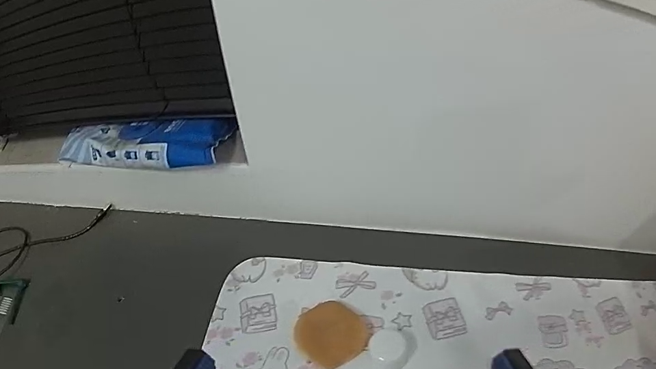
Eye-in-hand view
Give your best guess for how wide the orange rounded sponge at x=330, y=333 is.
About 64 mm

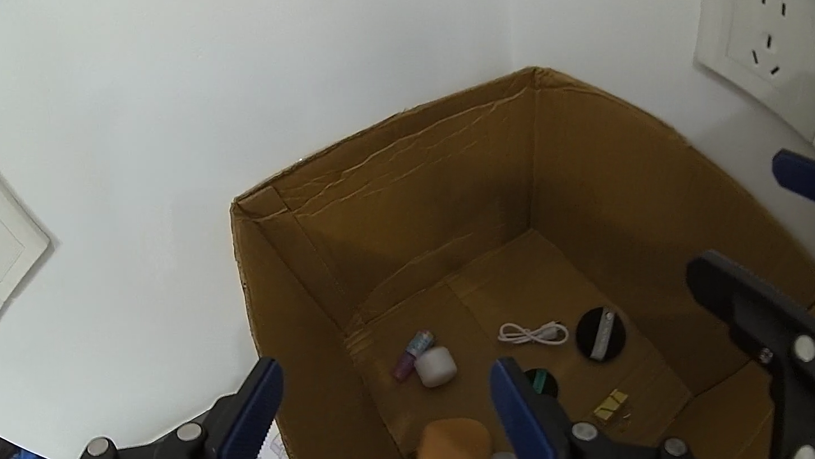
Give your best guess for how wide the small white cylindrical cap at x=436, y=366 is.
About 35 mm

